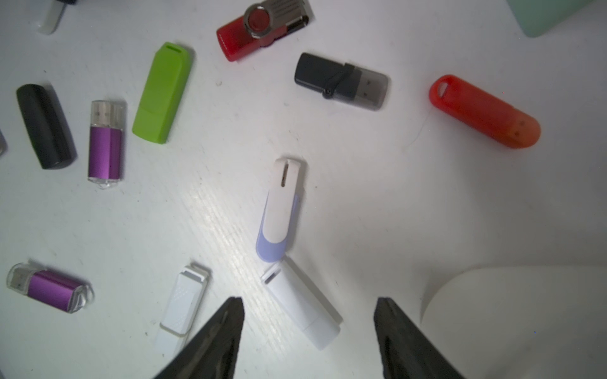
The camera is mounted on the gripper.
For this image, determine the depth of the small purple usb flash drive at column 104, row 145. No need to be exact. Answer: Around 13 cm
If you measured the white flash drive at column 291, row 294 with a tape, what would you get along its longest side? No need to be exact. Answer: Around 6 cm
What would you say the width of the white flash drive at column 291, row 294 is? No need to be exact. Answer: Around 2 cm
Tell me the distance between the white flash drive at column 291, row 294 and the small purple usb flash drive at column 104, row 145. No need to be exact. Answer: Around 15 cm
